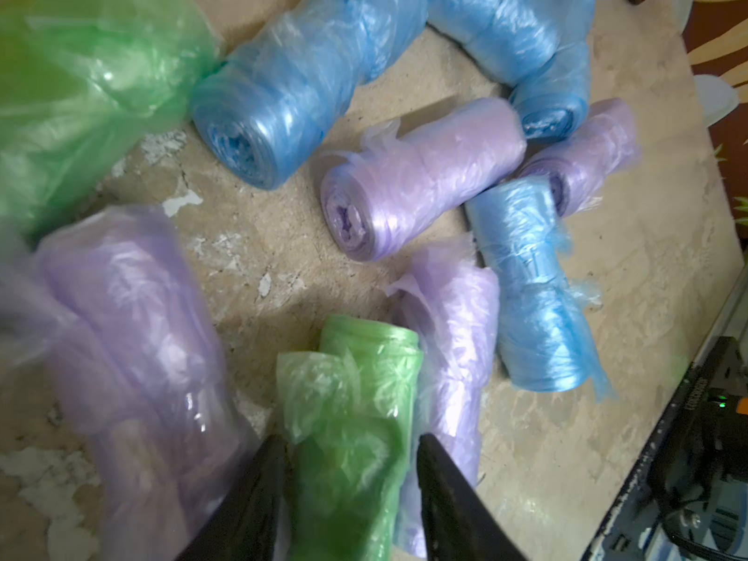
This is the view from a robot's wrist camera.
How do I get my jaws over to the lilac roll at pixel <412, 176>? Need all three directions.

right: 2.1 cm; up: 6.7 cm; forward: 5.5 cm

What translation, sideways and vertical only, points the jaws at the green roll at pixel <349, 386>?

left: 0.2 cm; up: 1.6 cm

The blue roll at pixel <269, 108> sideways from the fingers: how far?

left: 2.5 cm

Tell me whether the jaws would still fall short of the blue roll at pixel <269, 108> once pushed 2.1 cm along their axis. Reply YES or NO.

YES

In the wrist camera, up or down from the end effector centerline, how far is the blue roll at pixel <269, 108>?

up: 8.7 cm

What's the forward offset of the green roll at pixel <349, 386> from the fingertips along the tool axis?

1.0 cm

